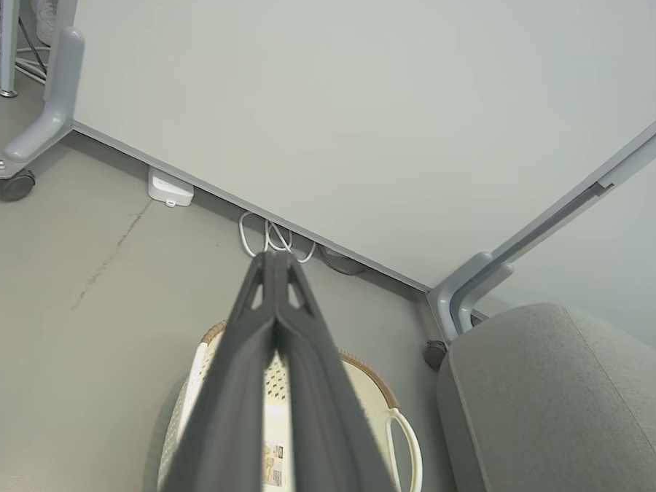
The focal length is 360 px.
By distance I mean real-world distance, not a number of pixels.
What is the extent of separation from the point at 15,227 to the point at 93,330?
21.9cm

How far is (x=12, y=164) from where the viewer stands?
0.49 m

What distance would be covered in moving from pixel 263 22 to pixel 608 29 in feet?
1.77

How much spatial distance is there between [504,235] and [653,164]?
0.30 m

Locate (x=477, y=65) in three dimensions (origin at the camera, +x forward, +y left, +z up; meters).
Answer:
(0.604, -0.244, 0.296)

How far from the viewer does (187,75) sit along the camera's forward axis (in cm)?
58.0

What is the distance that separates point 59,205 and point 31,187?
0.05 metres

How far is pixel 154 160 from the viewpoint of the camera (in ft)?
2.24

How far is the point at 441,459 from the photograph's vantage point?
0.71 metres

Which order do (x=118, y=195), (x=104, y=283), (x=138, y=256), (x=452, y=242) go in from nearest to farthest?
(x=104, y=283)
(x=138, y=256)
(x=118, y=195)
(x=452, y=242)

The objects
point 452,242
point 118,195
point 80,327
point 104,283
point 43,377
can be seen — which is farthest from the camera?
point 452,242

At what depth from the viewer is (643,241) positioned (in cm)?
87.6

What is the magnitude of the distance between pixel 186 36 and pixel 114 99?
0.18m

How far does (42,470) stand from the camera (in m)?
0.35

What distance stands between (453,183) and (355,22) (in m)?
0.36

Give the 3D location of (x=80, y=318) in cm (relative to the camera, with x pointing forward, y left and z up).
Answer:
(47.8, 35.9, -10.6)

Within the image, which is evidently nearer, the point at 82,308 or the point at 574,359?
the point at 82,308

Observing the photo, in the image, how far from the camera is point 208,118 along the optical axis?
2.075 ft

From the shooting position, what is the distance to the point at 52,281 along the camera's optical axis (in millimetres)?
485

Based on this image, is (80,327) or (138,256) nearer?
(80,327)

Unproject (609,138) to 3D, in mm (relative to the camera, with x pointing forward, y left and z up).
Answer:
(704, -519, 200)

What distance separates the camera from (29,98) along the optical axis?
0.69m

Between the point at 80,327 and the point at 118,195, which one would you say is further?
the point at 118,195
